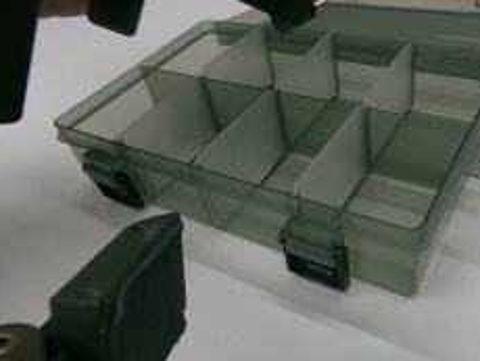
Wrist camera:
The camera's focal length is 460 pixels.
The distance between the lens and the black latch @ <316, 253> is seventeen centimetres.
